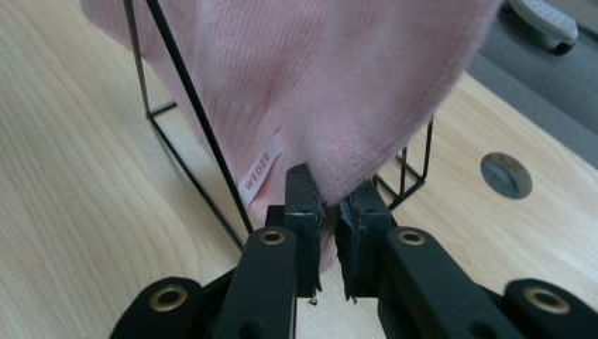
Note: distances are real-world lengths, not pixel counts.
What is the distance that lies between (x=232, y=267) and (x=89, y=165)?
0.138 meters

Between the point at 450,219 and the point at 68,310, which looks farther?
the point at 450,219

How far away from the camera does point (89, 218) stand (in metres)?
0.218

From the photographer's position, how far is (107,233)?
0.214 m

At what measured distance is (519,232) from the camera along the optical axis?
255mm

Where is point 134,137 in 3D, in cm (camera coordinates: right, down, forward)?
(-13.6, -2.7, 25.3)

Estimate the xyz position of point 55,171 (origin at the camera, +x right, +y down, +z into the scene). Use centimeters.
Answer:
(-18.4, 0.1, 23.1)

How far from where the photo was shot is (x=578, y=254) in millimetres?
252

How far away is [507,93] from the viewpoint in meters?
1.211

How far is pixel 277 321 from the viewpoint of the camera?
4.9 centimetres

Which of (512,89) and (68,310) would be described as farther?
(512,89)

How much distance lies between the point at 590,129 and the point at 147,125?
1.557 m

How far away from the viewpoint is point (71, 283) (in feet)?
0.646

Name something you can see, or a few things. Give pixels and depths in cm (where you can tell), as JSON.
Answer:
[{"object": "small sewn label reading WEDZE", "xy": [260, 170]}, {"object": "round grey cap", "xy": [507, 174], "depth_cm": 28.6}, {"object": "beanie", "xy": [339, 85]}]

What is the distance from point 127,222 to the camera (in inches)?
8.64

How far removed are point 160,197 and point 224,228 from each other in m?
0.056

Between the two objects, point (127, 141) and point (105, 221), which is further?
point (127, 141)

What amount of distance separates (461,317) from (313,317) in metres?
0.177
